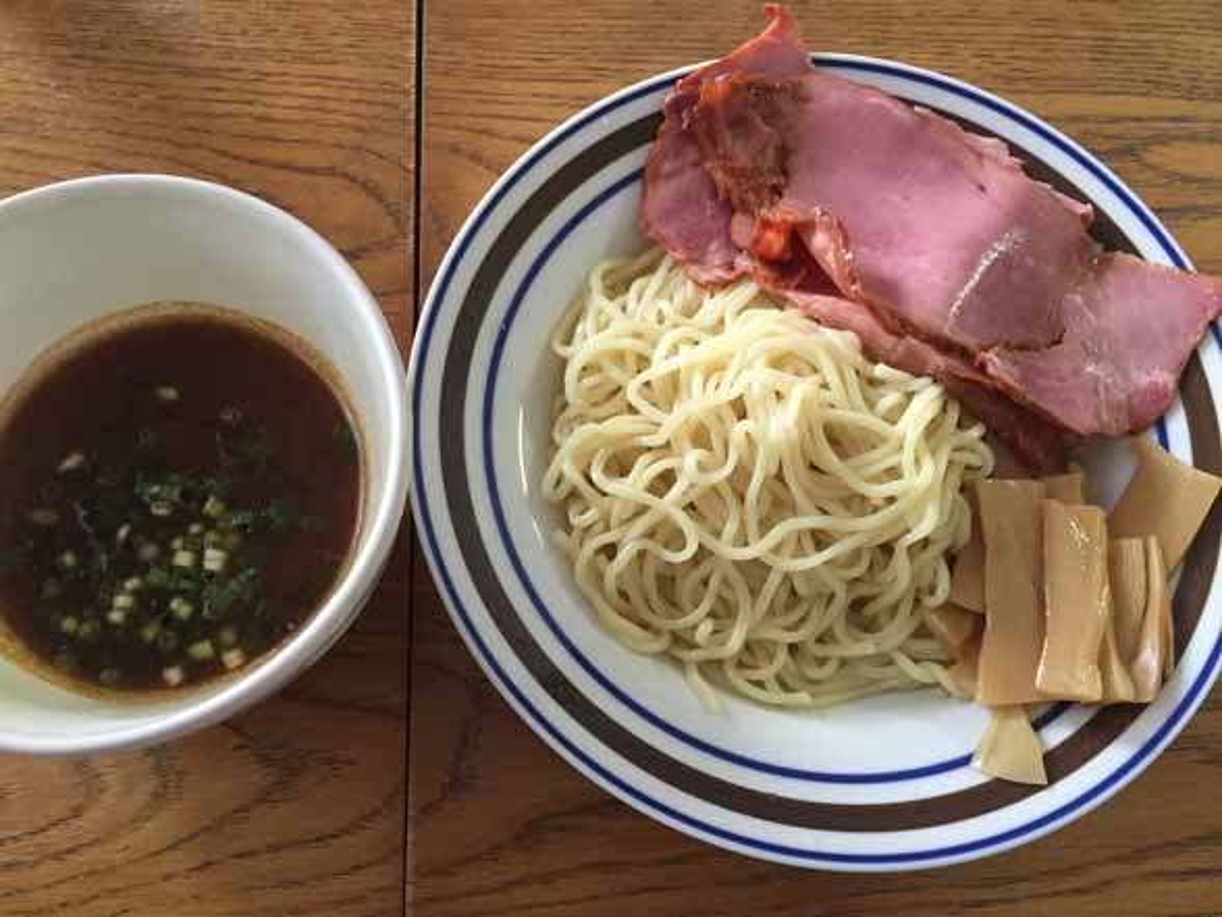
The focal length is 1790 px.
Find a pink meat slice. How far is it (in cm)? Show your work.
Pixel: (896, 204)
Edges: (701, 96), (1063, 296)
Apparent size = sqrt((1063 - 701)**2 + (296 - 96)**2) = 414 px
Real size ~ 12.2 cm
Depth = focal length * real size / apparent size = 1790 * 12.2 / 414 = 52.7 cm
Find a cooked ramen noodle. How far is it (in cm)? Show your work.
Pixel: (755, 489)
Edges: (572, 310), (950, 689)
Apparent size = sqrt((950 - 572)**2 + (689 - 310)**2) = 535 px
Real size ~ 15.7 cm
Depth = focal length * real size / apparent size = 1790 * 15.7 / 535 = 52.5 cm
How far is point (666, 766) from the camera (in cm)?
48.1
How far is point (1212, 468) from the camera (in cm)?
50.9
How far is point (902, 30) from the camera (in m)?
0.577
